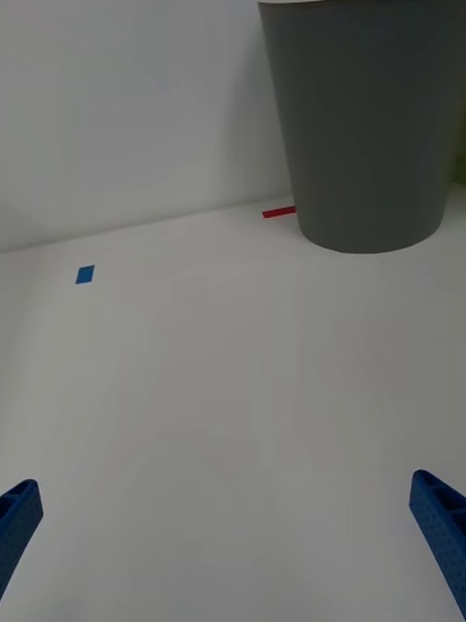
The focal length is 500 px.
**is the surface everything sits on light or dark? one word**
Light

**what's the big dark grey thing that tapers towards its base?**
It looks like a bin or bucket.

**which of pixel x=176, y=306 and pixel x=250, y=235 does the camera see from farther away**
Pixel x=250, y=235.

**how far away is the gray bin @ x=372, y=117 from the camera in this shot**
0.425 metres.

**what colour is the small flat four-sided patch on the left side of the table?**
It's blue.

